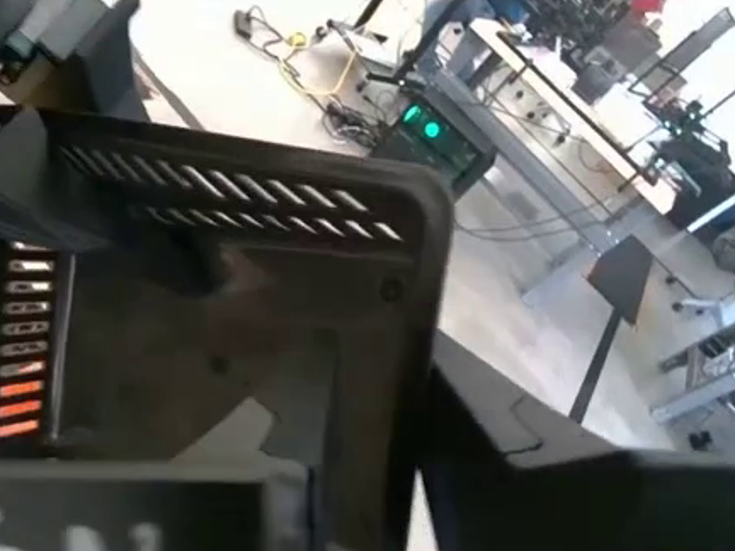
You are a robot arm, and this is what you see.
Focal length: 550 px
Is the black basket located at [94, 369] on the gripper's right or left side?
A) left
B) right

A

By how much should the gripper move forward to bring its tips level with the black basket located at [94, 369]?
A) 3.6 cm
B) 2.0 cm
C) 6.5 cm

C

how about the black basket located at [94, 369], up or down from the tool axis in the gripper cam?
A) down
B) up

A

